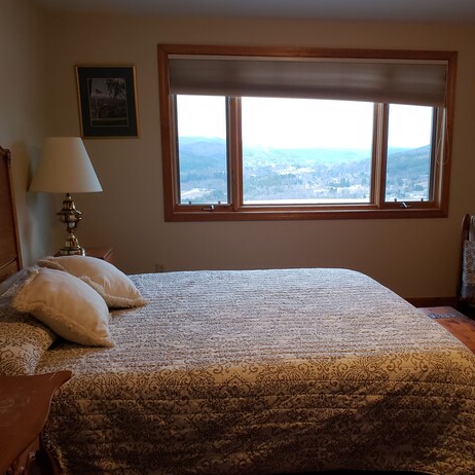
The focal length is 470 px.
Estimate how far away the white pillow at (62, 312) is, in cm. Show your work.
Edges: (19, 287), (113, 344)
Real size ≈ 40.1 cm
Size in pixels = √((113 − 19)² + (344 − 287)²) = 110 px
Depth = focal length × real size ÷ size in pixels = 470 × 40.1 ÷ 110 = 171.3 cm
